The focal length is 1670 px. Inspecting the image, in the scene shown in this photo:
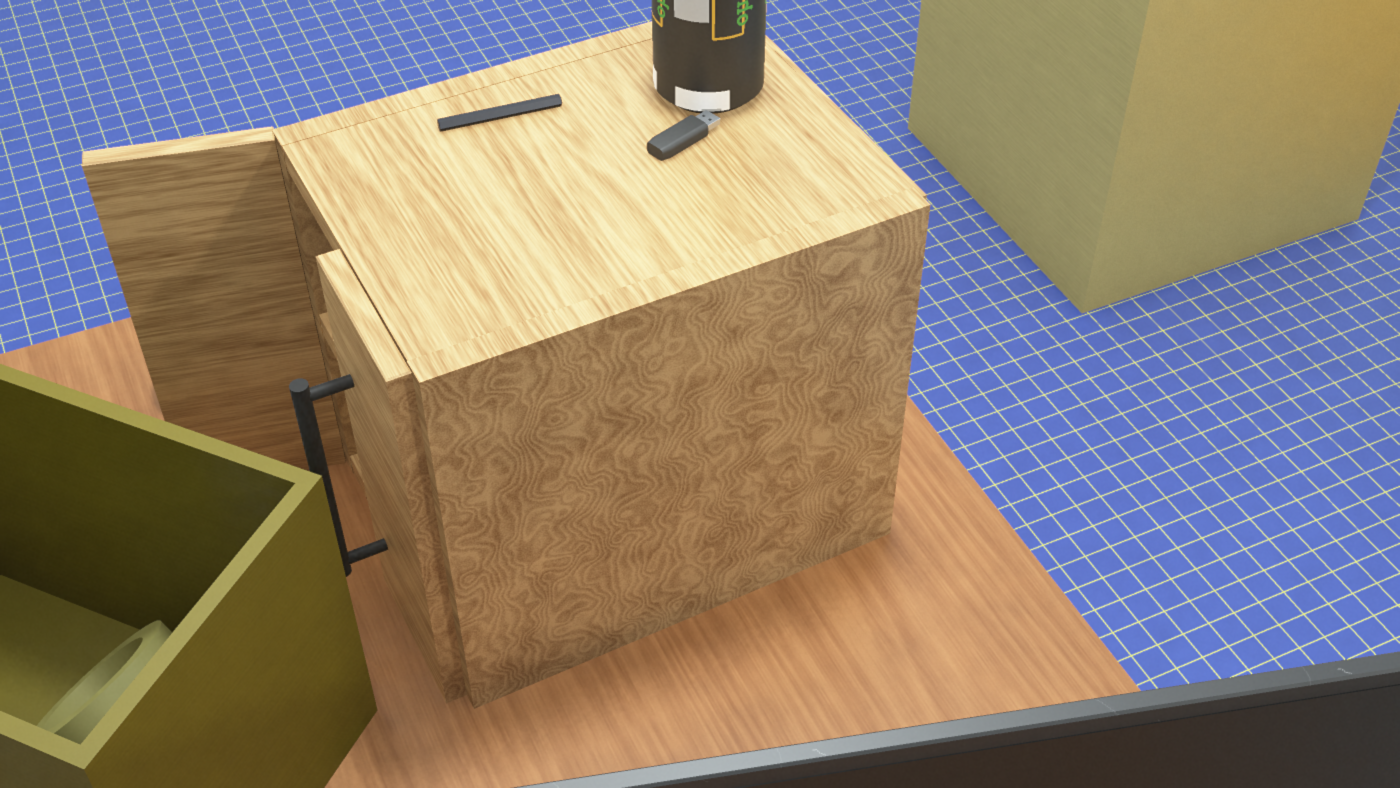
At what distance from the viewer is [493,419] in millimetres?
895

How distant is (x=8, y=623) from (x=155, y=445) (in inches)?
10.19

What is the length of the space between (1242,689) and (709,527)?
1.682 feet

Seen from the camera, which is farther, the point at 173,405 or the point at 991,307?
the point at 991,307

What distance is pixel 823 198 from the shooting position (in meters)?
0.959

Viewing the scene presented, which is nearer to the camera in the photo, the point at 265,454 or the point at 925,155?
the point at 265,454

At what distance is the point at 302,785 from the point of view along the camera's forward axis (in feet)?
3.236

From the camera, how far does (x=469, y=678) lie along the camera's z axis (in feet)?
3.388

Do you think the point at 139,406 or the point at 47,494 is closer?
the point at 47,494

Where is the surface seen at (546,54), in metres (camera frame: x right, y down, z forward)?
(-0.098, -0.217, 1.063)

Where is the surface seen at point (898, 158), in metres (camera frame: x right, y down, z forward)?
(0.345, -0.410, 2.900)

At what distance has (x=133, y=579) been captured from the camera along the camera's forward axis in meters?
1.052

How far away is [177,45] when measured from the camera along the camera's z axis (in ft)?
10.340

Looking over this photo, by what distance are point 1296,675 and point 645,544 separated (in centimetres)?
51.4

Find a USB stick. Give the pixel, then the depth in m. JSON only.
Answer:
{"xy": [681, 135], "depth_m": 0.986}

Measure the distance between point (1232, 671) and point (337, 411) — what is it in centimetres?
138.8

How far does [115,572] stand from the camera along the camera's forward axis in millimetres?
1056

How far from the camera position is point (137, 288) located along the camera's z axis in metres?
1.053
